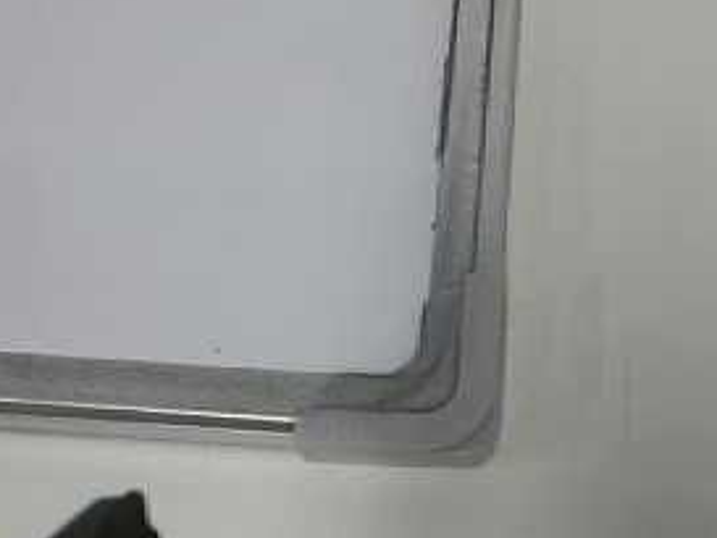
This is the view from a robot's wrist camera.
[request] How far away does the spot at [190, 373] sit from the point where this was shot, in inches? Answer in JSON.
[reply] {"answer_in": 12.5}
[request] is the camera less than 21 in away from the spot at [85, 195]
Answer in JSON.
[reply] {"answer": true}
[request] distance from camera to the spot at [668, 387], in inches? Answer in JSON.
[reply] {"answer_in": 12.3}
[request] Tell me how far into the scene the spot at [374, 156] sits, measured from the camera. I need it in inches. Answer in JSON.
[reply] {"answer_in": 13.2}
